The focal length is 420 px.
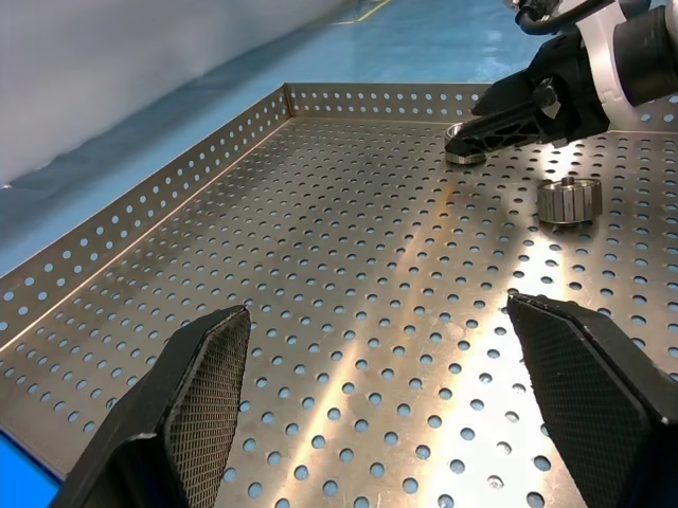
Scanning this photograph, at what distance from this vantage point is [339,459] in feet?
0.634

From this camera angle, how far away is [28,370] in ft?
0.881

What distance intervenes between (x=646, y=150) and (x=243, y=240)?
0.331 m

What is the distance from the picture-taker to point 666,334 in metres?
0.208

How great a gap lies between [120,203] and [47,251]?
0.066m

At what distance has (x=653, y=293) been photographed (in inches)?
8.94

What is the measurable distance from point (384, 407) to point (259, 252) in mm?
160

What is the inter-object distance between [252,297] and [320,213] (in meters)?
0.097

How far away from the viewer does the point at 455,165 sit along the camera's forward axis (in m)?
0.356

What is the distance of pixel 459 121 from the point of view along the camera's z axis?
1.333 ft

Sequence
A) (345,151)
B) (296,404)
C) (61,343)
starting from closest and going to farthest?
(296,404) → (61,343) → (345,151)

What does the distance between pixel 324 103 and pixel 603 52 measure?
0.302 metres

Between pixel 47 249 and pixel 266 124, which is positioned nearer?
pixel 47 249

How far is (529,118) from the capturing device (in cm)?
28.2

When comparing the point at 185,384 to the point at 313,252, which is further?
the point at 313,252

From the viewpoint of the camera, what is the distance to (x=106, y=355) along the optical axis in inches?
10.55

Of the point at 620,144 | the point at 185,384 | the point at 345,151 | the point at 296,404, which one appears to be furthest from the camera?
the point at 345,151

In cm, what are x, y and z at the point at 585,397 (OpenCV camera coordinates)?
(4.4, 2.4, 7.3)

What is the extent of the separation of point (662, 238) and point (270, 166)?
12.86 inches

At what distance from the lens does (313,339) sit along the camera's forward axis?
0.811ft

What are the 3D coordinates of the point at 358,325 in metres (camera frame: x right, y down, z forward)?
(0.013, 0.039, 0.249)

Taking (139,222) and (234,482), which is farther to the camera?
(139,222)

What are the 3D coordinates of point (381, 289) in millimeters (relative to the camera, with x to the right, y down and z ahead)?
(29, 19, 267)
